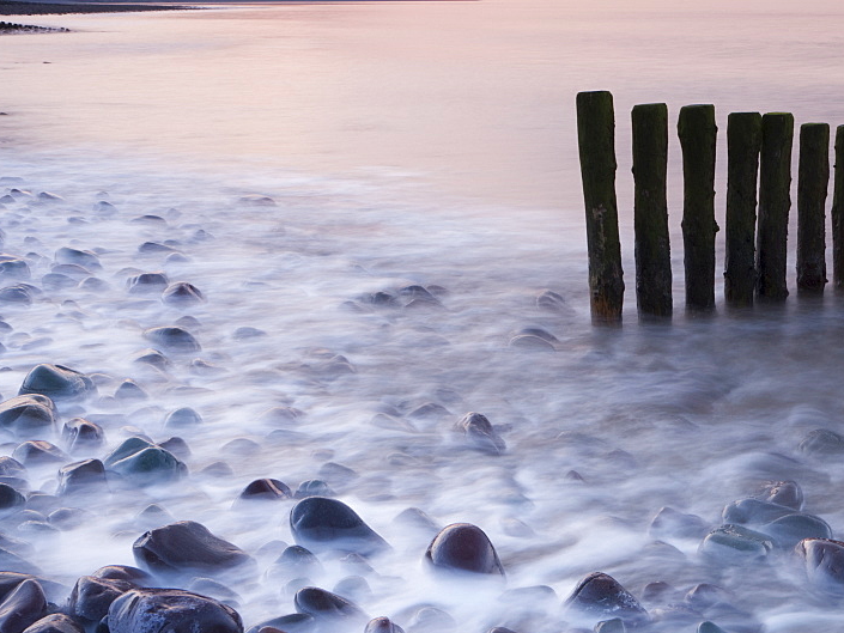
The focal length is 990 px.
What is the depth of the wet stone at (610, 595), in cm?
329.3
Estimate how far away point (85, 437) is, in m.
4.50
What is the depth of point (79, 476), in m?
4.06
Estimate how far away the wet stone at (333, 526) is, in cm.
369.7
